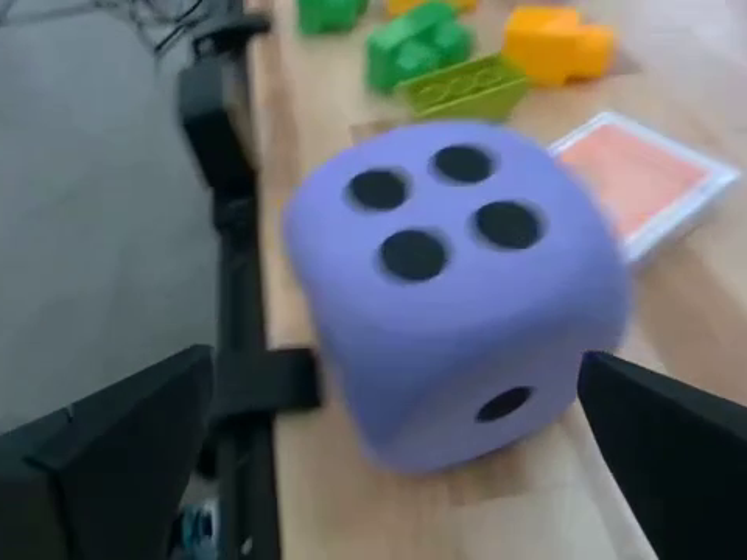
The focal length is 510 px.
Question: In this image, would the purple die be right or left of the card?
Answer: Left

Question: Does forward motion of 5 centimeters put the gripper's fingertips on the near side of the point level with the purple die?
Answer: No

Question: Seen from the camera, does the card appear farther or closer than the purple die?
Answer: Farther

